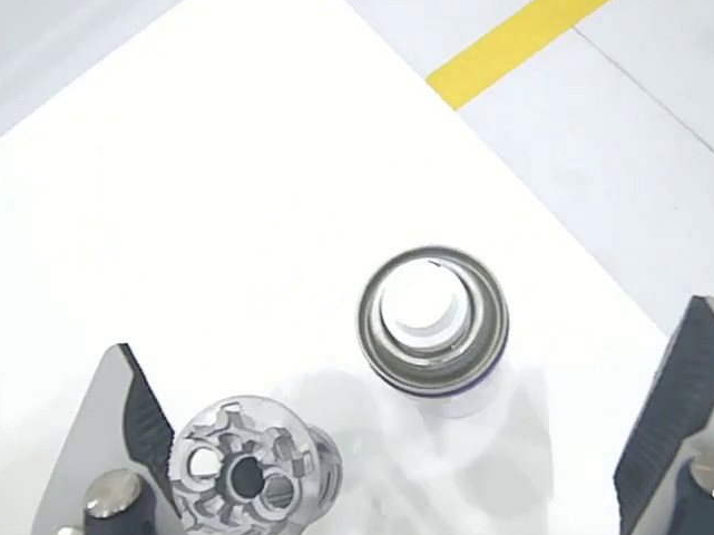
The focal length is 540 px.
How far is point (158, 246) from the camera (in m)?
0.274
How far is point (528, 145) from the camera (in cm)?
97.7
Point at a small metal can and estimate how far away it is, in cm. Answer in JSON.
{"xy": [433, 330], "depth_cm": 14.0}
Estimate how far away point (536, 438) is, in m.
0.229
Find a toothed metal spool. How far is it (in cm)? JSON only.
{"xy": [253, 479], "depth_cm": 18.7}
